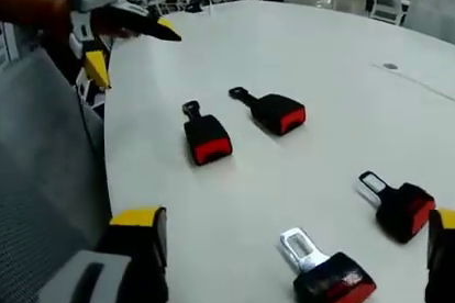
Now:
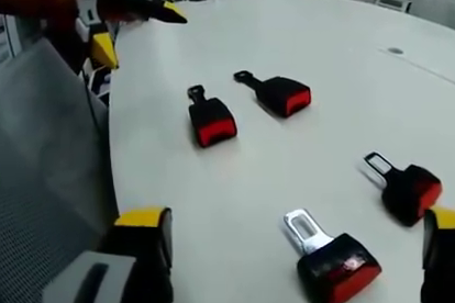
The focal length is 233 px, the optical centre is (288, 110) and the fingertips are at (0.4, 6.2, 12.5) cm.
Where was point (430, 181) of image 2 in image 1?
[424, 199]
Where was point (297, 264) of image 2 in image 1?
[294, 281]
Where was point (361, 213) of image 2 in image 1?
[355, 232]
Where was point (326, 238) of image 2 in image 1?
[322, 257]
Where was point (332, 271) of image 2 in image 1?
[330, 288]
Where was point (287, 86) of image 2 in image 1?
[282, 103]
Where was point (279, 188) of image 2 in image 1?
[275, 206]
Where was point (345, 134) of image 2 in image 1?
[340, 152]
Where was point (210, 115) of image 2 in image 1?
[206, 133]
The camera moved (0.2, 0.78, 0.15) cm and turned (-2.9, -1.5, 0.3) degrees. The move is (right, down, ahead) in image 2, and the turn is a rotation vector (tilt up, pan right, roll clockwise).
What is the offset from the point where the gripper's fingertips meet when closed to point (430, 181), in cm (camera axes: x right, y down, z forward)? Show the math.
Same point in image 1: (424, 199)
Lens distortion: too large to triangulate
Depth by eye: about 17.3 cm
Right of the camera: about 12.7 cm
Down from the camera: about 6.4 cm
Offset = (right, down, depth) - fingertips = (12.7, 6.4, 17.3) - (0.4, 6.2, 12.5) = (12.3, 0.2, 4.8) cm
Is that point where the fingertips would close? no
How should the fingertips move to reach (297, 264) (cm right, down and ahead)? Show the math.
Same point in image 1: (294, 281)
Lens distortion: too large to triangulate
Depth by eye: about 13.7 cm
Right of the camera: about 0.6 cm
Down from the camera: about 10.8 cm
Offset = (right, down, depth) - fingertips = (0.6, 10.8, 13.7) - (0.4, 6.2, 12.5) = (0.2, 4.6, 1.2) cm
Is that point where the fingertips would close? no
